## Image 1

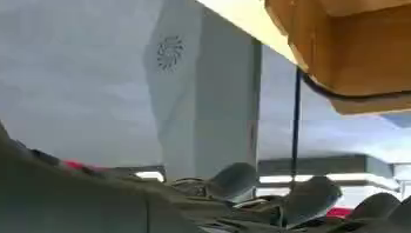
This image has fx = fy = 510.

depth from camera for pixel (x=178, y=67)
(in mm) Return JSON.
{"result_mm": 1266}
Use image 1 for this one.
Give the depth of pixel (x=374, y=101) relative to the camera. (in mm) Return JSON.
{"result_mm": 251}
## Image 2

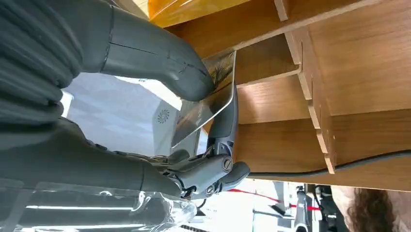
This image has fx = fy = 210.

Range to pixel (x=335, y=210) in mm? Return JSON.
{"result_mm": 1493}
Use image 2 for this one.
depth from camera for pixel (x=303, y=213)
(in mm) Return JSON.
{"result_mm": 1604}
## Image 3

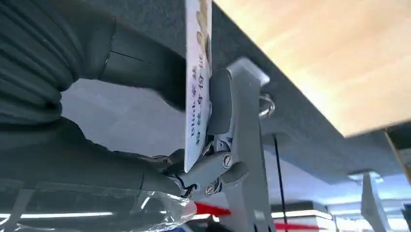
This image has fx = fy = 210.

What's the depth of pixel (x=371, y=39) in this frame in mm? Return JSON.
{"result_mm": 273}
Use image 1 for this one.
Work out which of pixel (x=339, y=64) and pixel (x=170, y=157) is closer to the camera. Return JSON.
{"result": "pixel (x=339, y=64)"}
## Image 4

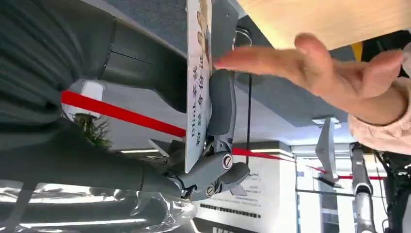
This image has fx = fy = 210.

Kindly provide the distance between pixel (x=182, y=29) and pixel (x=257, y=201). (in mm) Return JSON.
{"result_mm": 4635}
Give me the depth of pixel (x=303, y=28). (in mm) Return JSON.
{"result_mm": 436}
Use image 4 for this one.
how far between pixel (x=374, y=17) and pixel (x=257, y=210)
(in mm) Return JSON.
{"result_mm": 5270}
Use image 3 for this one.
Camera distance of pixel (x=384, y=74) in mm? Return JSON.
{"result_mm": 322}
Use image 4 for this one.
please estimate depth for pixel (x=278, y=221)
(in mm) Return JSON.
{"result_mm": 4648}
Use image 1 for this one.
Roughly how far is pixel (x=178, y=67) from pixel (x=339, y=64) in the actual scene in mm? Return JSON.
{"result_mm": 998}
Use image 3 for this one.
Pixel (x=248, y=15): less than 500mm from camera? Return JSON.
{"result": true}
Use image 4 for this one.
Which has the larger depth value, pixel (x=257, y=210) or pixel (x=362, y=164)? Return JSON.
{"result": "pixel (x=257, y=210)"}
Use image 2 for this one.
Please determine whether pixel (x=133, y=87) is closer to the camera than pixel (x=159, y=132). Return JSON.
{"result": false}
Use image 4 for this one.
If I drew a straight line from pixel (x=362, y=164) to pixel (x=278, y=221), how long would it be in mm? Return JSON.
{"result_mm": 3840}
